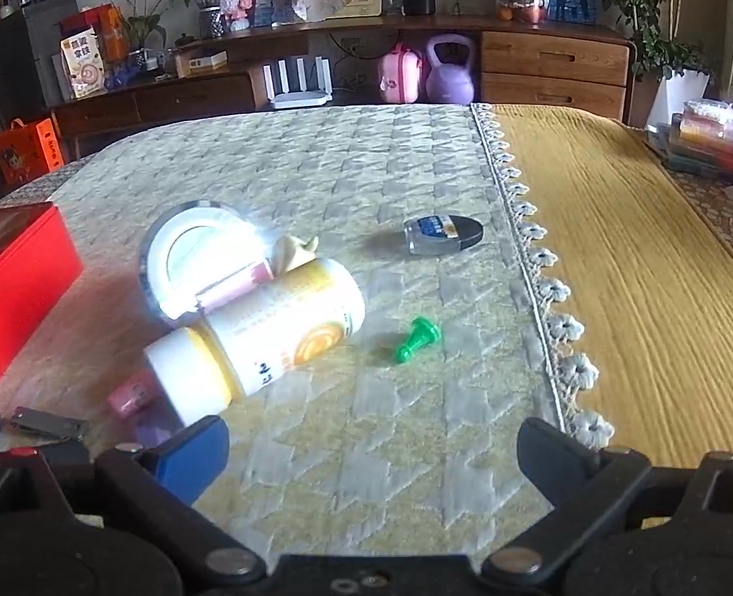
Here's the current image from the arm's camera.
1. What's the distance to the surface at 432,490 from the camera position?
Approx. 18.6 centimeters
2. Camera-to-surface at 265,207 range?
Approx. 39.6 centimeters
3. Find the distance between the surface at 415,222 and the camera.
Approx. 32.5 centimeters
